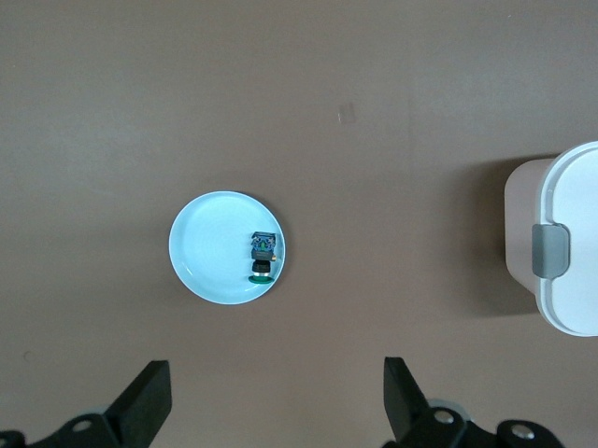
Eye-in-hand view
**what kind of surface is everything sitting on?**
it's a plain, smooth brownish-grey surface.

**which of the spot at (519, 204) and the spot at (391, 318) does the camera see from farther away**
The spot at (391, 318).

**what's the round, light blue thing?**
a plate

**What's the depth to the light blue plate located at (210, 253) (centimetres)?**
Roughly 58.2 centimeters.

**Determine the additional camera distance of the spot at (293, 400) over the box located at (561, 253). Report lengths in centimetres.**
Roughly 22.1 centimeters.

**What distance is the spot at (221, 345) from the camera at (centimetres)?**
Roughly 61.7 centimeters.

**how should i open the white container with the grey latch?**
undo the latch, then lift the lid

